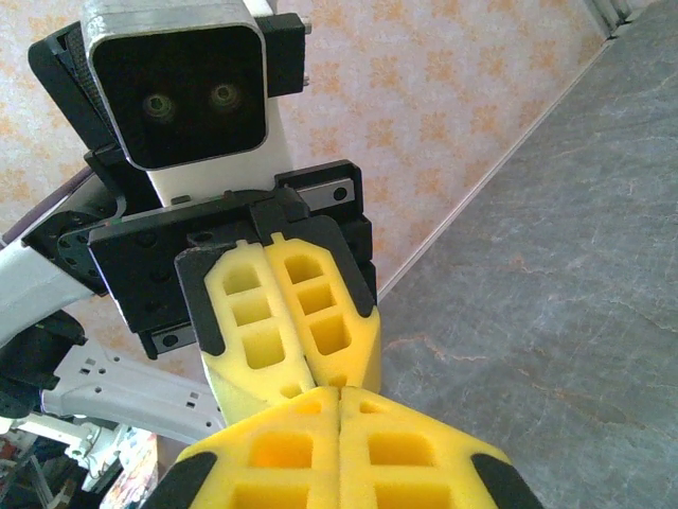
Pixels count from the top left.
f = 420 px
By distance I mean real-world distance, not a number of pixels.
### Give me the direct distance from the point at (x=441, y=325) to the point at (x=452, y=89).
roughly 39.8 centimeters

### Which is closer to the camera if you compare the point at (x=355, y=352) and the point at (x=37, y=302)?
the point at (x=355, y=352)

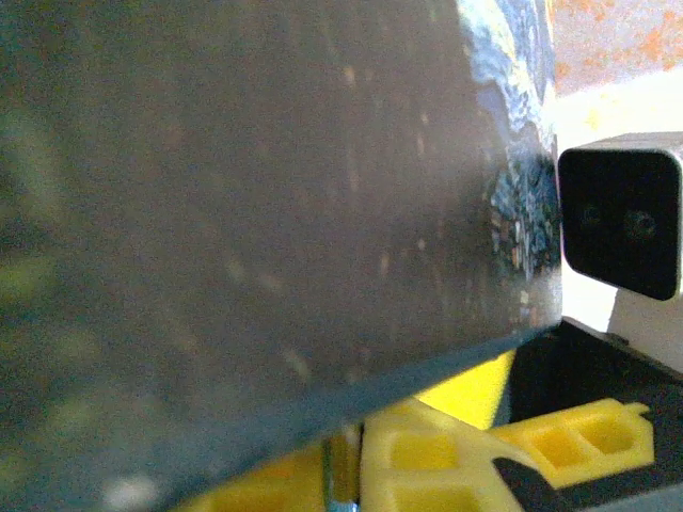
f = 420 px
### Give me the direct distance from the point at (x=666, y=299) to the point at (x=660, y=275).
roughly 0.6 centimeters

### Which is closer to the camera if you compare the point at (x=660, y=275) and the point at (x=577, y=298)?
the point at (x=660, y=275)

